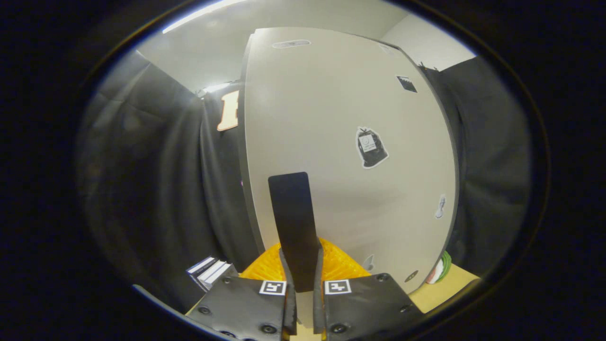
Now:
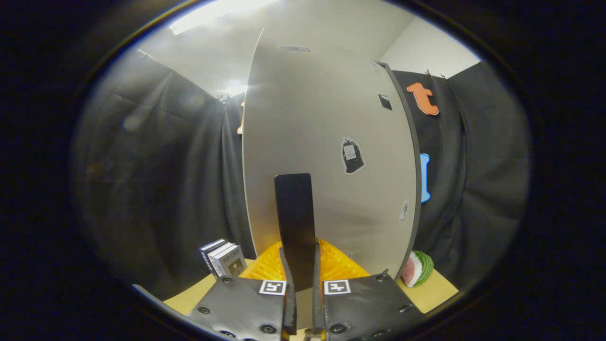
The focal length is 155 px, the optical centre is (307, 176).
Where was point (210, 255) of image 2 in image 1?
[200, 278]
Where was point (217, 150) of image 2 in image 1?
[194, 150]
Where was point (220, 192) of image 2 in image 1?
[202, 198]
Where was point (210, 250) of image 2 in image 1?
[199, 272]
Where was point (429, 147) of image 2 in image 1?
hidden
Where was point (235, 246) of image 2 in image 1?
[227, 265]
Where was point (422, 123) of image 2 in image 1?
hidden
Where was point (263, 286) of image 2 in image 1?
on the gripper
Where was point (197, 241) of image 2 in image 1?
[183, 259]
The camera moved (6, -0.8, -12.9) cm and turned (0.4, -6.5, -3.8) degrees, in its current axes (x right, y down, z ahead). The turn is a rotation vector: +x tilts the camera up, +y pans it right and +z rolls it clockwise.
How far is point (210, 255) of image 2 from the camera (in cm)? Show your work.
Same point in image 1: (200, 278)
Lens distortion: too large to triangulate
Depth by eye ≈ 42.5 cm
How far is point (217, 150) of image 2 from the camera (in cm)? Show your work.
Same point in image 1: (194, 150)
Lens distortion: too large to triangulate
Depth by eye ≈ 92.8 cm
